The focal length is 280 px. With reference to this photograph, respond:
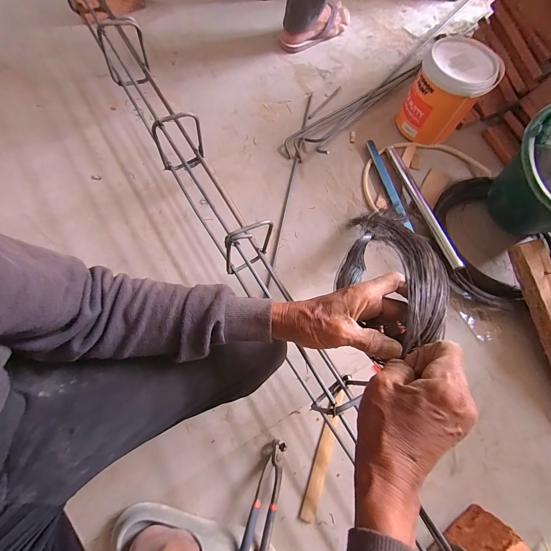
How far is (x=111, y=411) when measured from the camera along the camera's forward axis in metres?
0.304

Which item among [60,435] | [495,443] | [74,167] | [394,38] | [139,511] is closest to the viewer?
[60,435]

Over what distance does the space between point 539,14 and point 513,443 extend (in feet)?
3.118

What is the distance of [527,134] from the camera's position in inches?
20.86

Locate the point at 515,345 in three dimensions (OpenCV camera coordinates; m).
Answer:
(0.524, 0.153, 0.608)

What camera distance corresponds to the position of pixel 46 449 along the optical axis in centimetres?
27.5

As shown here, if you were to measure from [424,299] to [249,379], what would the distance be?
255 millimetres

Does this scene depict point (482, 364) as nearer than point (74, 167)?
Yes

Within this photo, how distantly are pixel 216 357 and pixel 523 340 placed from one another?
0.667 meters

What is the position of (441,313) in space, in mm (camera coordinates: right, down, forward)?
(166, 38, 280)

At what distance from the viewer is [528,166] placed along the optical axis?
516 mm

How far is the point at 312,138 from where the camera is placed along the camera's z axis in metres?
0.720

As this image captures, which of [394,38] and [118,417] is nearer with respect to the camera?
[118,417]

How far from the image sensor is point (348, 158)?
71.9 cm

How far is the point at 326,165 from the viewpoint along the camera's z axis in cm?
71.1

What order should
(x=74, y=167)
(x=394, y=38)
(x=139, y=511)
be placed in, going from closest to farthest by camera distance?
(x=139, y=511), (x=74, y=167), (x=394, y=38)

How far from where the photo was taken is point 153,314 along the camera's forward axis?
292 mm

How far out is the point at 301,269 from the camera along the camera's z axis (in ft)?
2.094

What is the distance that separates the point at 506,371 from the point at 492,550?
12.36 inches

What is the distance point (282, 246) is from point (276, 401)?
33.0cm

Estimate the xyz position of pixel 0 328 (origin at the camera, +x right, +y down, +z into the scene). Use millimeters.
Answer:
(-208, 40, 211)

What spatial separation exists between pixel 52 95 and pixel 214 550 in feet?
3.522

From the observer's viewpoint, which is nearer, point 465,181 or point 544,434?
point 544,434
